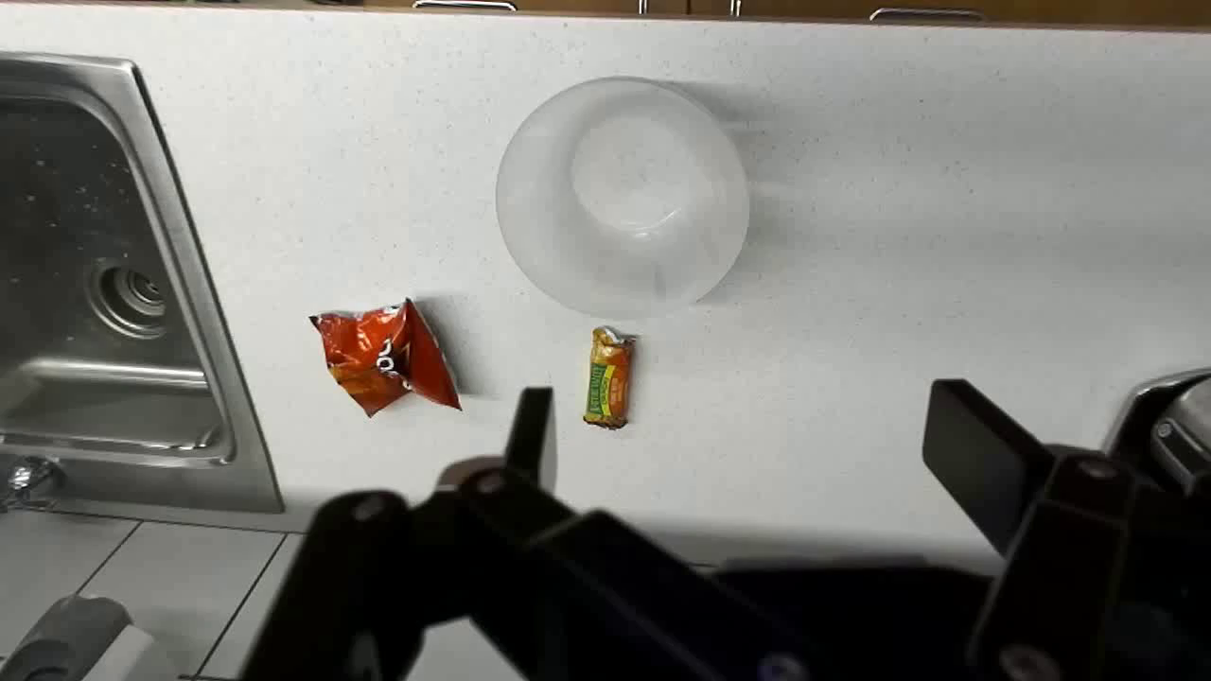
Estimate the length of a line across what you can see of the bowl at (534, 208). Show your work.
Real size ≈ 19.9 cm
Opposite edges: (496, 199), (750, 199)
Apparent size = 750 - 496 = 254 px
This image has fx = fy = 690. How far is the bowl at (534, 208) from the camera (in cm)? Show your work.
Distance = focal length · real size / apparent size = 690 · 19.9 / 254 = 54.1 cm
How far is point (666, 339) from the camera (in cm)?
69.2
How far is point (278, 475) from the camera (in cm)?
84.7
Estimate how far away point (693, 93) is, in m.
0.566
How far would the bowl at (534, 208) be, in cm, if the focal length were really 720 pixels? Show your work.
Distance = focal length · real size / apparent size = 720 · 19.9 / 254 = 56.4 cm
